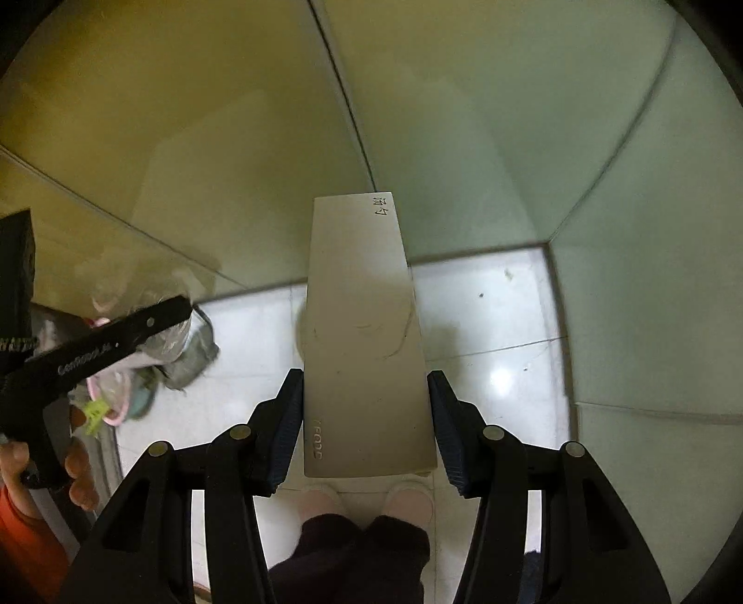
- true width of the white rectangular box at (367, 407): 5 cm
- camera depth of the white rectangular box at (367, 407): 10 cm
